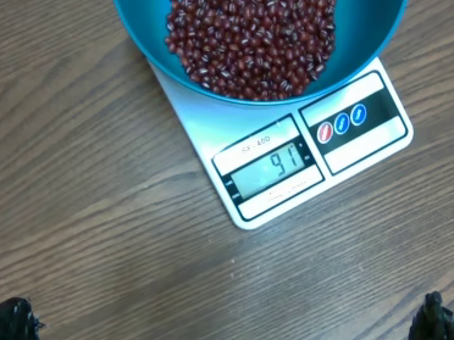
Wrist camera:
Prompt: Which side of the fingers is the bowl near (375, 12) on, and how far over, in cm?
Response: right: 9 cm

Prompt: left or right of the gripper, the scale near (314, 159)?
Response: right

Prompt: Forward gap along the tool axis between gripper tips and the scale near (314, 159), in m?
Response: 0.20 m

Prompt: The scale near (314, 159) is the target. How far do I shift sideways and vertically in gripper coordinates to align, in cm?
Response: right: 6 cm and down: 4 cm

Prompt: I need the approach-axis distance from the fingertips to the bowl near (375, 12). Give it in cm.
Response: 20 cm

